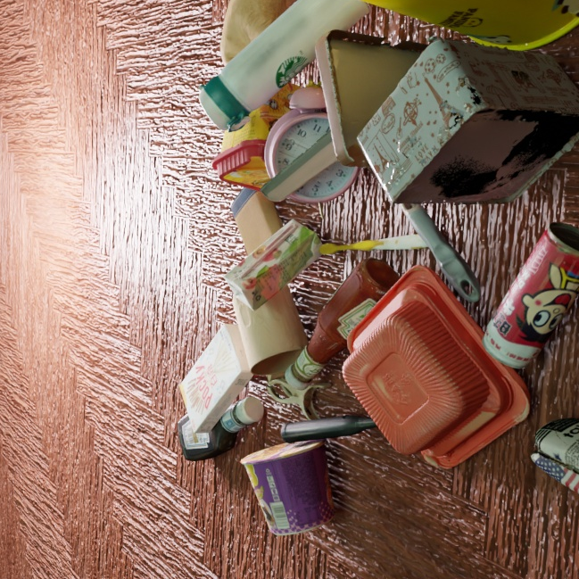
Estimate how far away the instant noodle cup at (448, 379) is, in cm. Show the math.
Edges: (372, 307), (486, 446)
True size ≈ 18.4 cm
Size in the image = √((486 − 372)² + (446 − 307)²) = 180 px
Focal length ≈ 820 px
Distance = focal length × true size ÷ size in the image = 820 × 18.4 ÷ 180 = 83.8 cm
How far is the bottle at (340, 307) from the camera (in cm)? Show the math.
Edges: (385, 261), (290, 384)
True size ≈ 18.5 cm
Size in the image = √((385 − 290)² + (384 − 261)²) = 155 px
Distance = focal length × true size ÷ size in the image = 820 × 18.5 ÷ 155 = 97.9 cm
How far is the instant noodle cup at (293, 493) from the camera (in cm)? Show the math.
Edges: (282, 444), (294, 534)
True size ≈ 11.5 cm
Size in the image = √((294 − 282)² + (534 − 444)²) = 91 px
Distance = focal length × true size ÷ size in the image = 820 × 11.5 ÷ 91 = 103.6 cm
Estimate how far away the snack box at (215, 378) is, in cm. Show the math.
Edges: (235, 325), (194, 432)
True size ≈ 16.4 cm
Size in the image = √((235 − 194)² + (432 − 325)²) = 115 px
Distance = focal length × true size ÷ size in the image = 820 × 16.4 ÷ 115 = 116.9 cm
